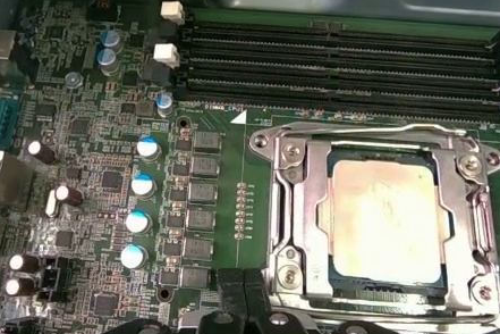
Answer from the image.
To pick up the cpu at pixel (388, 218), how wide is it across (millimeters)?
44 mm
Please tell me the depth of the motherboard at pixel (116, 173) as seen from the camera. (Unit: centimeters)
17.9 cm
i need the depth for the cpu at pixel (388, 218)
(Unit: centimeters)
16.5 cm
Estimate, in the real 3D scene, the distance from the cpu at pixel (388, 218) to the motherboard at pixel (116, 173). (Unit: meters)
0.105 m
